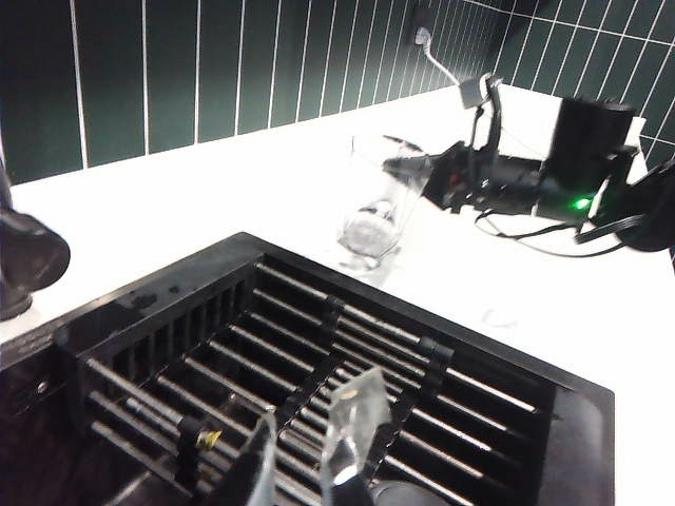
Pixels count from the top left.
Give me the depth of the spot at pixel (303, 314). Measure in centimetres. Around 47.9 centimetres.
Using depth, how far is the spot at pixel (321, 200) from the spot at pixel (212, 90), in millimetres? roughly 197 millimetres
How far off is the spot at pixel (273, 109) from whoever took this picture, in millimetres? I'd say 709 millimetres.
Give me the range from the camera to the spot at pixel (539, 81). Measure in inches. It's about 63.1 inches away.
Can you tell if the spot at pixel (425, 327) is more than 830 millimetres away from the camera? no
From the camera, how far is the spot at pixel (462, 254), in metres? It's roughly 0.595 metres from the lens.
